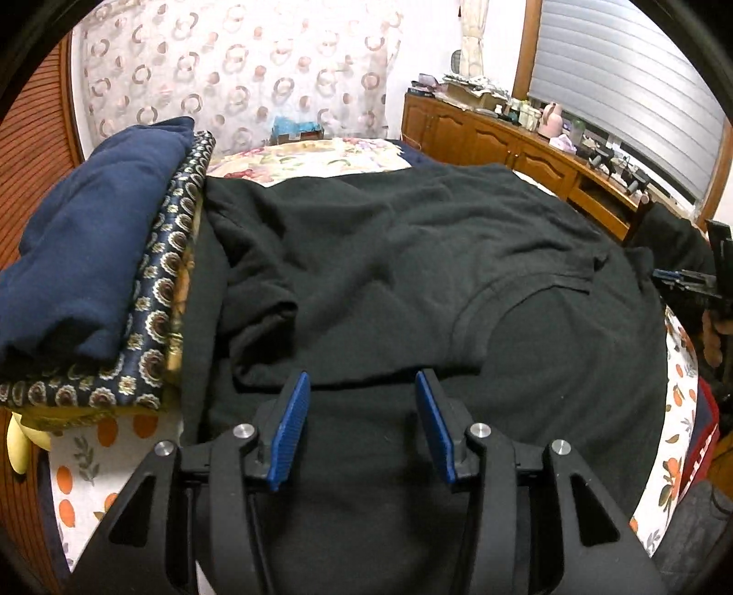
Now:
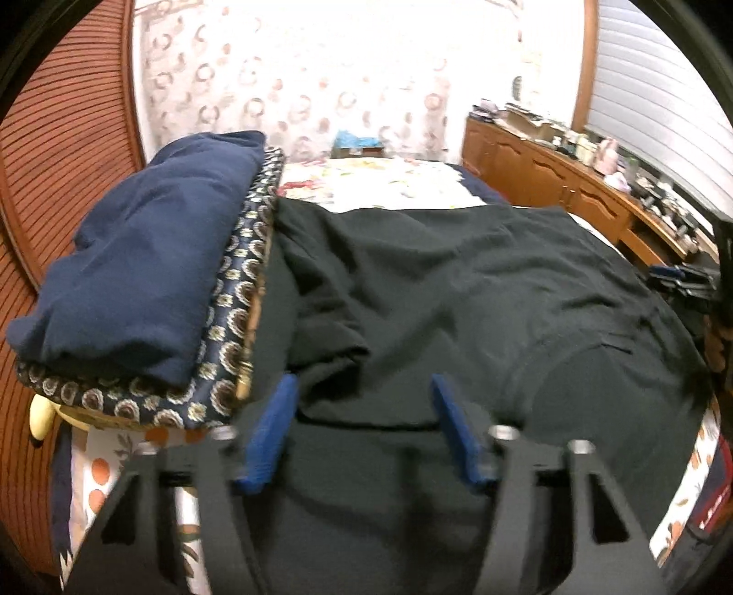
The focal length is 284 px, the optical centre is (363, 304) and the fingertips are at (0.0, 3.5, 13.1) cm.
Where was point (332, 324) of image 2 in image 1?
[259, 284]
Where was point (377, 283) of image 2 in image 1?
[307, 244]
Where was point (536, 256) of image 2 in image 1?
[475, 206]
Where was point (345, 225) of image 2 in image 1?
[275, 195]
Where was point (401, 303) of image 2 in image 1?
[333, 260]
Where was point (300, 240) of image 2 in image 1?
[229, 214]
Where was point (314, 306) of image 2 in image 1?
[242, 272]
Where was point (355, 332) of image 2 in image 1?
[283, 289]
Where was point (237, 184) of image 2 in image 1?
[164, 165]
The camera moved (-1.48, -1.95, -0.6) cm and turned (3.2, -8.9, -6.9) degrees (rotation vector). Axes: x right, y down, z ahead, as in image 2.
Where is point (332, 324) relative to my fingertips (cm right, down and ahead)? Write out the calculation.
Match in image 1: (259, 284)
Lens distortion: small
Without the rotation = (259, 284) rotated by (-3.2, 8.9, 6.9) degrees = (309, 291)
Parallax in y = 291 − 324 = -33 px
Pixels from centre = 291 − 304 = -13 px
Depth = (focal length × move down − pixels from centre × move ahead) / parallax = (284 × (-1.95) − (-13) × (-0.6)) / (-33) = (-553.8 − 7.8) / (-33) = -561.6 / (-33) = 17.0 cm
Right of the camera = (x − centre x) × depth / focal length = (332 − 363) × 17.0 / 284 = -1.9 cm
Down from the camera = (y − centre y) × depth / focal length = (324 − 304) × 17.0 / 284 = 1.2 cm
Offset = (right, down, depth) − fingertips = (-1.9, 1.2, 17.0) − (0.0, 3.5, 13.1) = (-1.9, -2.3, 3.9) cm
Is that point where the fingertips would close? no
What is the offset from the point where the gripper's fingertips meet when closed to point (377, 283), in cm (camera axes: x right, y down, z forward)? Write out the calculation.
Match in image 1: (307, 244)
Lens distortion: too large to triangulate
Estimated depth ≈ 21.1 cm
Right of the camera = (x − centre x) × depth / focal length = (377 − 363) × 21.1 / 284 = 1.0 cm
Down from the camera = (y − centre y) × depth / focal length = (283 − 304) × 21.1 / 284 = -1.6 cm
Offset = (right, down, depth) − fingertips = (1.0, -1.6, 21.1) − (0.0, 3.5, 13.1) = (1.0, -5.1, 8.0) cm
Is that point where the fingertips would close? no
